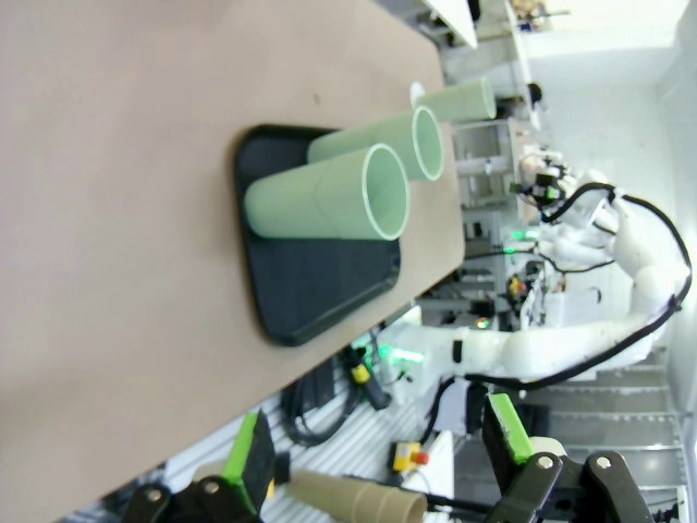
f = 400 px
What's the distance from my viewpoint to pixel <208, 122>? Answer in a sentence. From where the picture was taken, pixel <208, 122> is about 0.37 m away.
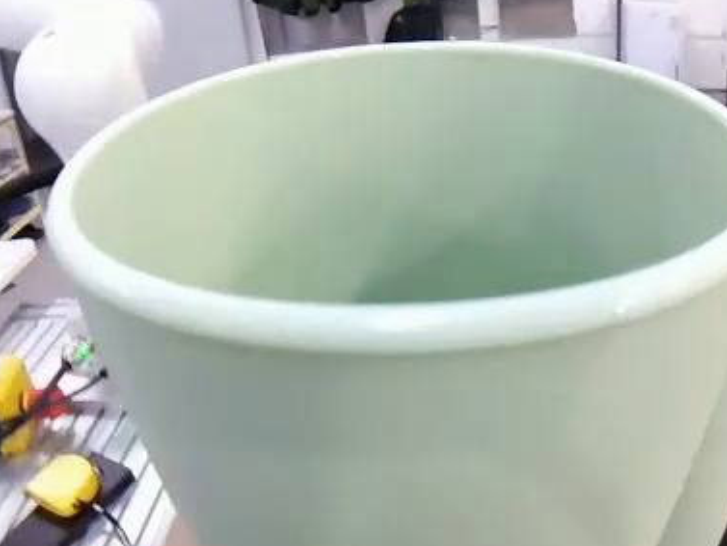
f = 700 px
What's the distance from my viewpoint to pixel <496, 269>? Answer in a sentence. From where the picture was taken, pixel <496, 269> is about 0.12 m away.
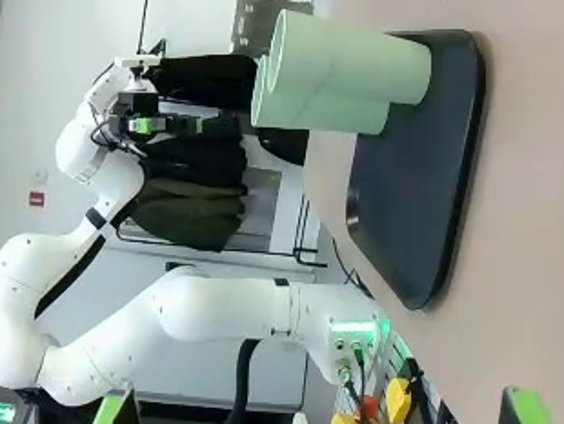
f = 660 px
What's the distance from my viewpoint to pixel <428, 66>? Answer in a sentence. From where the picture was taken, pixel <428, 66> is about 0.66 m away.
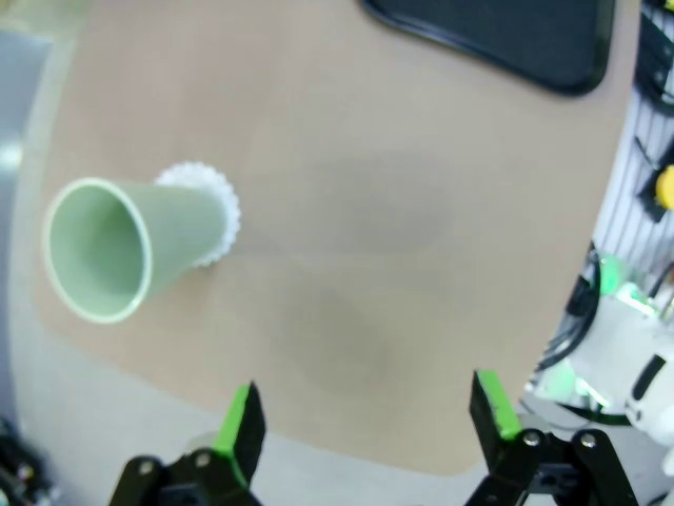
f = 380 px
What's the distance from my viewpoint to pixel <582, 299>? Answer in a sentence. From where the picture was taken, pixel <582, 299> is about 0.45 m away.
